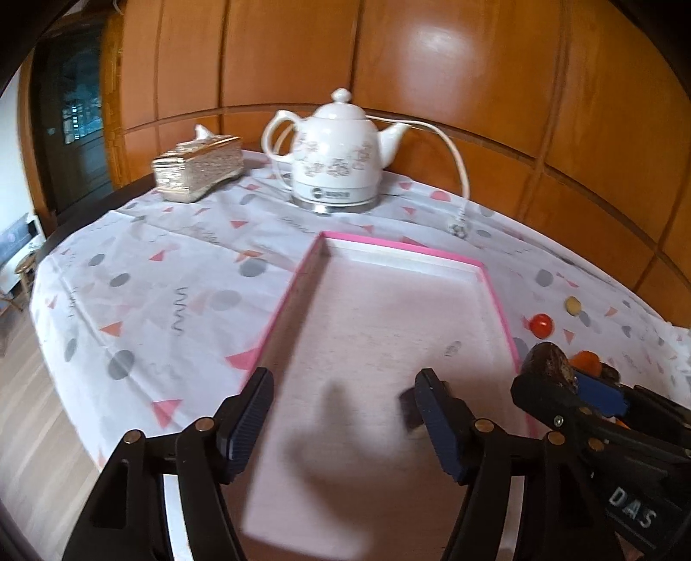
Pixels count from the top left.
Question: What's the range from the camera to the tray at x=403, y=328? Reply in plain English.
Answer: Approximately 22.2 cm.

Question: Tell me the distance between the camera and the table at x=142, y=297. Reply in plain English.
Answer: It's roughly 22.2 cm from the lens.

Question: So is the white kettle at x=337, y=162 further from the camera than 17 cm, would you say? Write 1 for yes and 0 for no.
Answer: 1

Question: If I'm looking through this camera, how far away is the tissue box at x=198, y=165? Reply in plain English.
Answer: That's 38.3 cm.

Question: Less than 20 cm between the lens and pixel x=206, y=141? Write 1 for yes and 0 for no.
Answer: 0

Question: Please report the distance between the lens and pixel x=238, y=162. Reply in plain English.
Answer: Somewhere near 47.4 cm.

